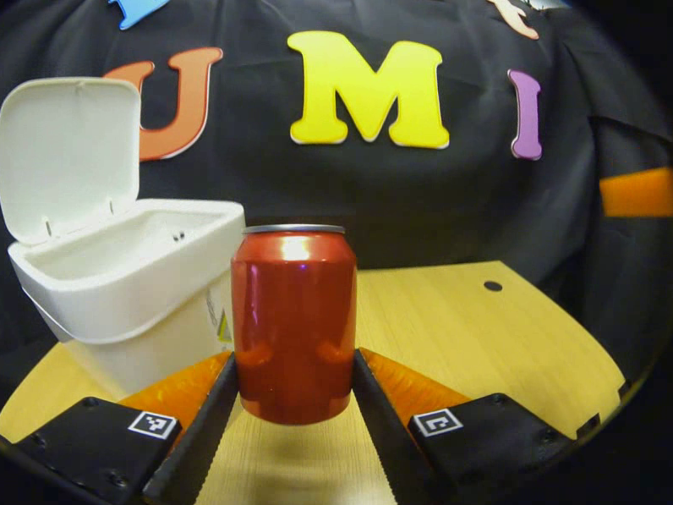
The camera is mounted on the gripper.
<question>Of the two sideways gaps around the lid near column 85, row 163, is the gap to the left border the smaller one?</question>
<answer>yes</answer>
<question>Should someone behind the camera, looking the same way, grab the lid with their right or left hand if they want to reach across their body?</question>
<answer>right</answer>
